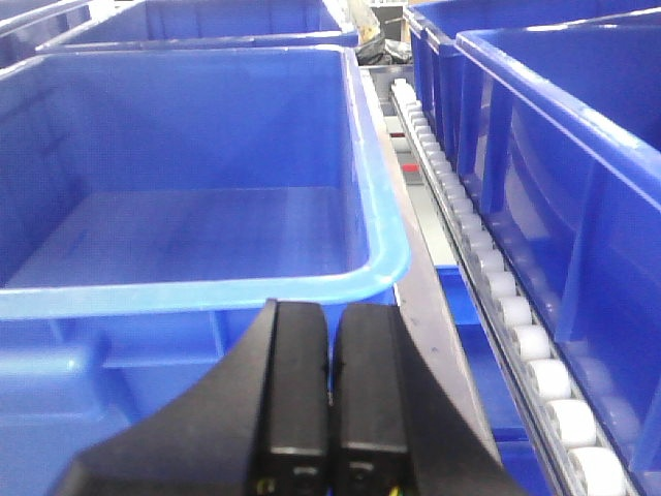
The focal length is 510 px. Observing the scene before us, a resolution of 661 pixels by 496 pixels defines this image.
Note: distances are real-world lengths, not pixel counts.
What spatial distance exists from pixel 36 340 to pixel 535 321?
354 millimetres

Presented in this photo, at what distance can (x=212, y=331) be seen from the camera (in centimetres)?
16.6

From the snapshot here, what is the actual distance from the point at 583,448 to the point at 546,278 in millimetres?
123

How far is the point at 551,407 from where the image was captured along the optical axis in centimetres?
32.8

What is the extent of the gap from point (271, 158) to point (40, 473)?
14.97 inches

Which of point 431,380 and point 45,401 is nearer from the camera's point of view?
point 431,380

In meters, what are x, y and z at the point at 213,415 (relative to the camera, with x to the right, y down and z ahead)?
(-0.015, 0.028, 0.074)

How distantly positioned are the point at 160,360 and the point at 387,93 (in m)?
0.926

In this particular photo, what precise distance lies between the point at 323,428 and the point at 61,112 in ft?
1.716

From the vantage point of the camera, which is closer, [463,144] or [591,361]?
[591,361]

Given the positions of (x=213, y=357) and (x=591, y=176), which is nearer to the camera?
(x=213, y=357)

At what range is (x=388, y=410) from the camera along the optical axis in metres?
0.082

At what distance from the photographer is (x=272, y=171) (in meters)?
0.565

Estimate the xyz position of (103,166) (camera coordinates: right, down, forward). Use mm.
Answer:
(-234, -62, 558)

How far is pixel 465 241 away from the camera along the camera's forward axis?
517 mm

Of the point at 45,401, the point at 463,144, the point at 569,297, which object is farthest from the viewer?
the point at 463,144

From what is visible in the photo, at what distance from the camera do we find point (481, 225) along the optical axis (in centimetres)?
52.4

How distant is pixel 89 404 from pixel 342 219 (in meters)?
0.354

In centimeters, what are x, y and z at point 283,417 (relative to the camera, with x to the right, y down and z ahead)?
(-0.6, 3.1, 8.2)

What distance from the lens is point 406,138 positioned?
82.7 centimetres

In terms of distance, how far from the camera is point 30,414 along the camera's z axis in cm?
18.0

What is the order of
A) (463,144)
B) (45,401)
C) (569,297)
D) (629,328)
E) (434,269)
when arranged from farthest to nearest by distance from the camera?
(463,144) → (434,269) → (569,297) → (629,328) → (45,401)

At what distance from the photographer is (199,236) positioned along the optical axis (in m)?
0.497
